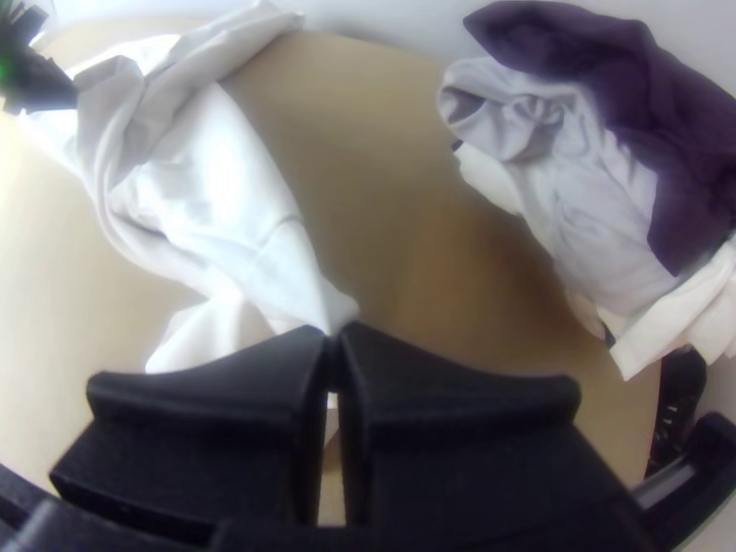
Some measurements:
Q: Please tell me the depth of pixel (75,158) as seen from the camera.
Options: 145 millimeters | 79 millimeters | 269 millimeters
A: 269 millimeters
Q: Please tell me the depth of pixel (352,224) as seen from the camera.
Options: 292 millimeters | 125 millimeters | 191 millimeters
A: 292 millimeters
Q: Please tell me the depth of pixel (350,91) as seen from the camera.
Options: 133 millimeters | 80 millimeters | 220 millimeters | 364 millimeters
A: 364 millimeters
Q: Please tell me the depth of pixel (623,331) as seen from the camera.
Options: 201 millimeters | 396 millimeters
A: 201 millimeters
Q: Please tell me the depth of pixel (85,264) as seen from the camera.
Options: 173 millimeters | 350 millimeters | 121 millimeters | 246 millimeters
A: 246 millimeters
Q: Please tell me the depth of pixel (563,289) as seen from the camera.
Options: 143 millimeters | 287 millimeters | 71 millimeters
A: 287 millimeters
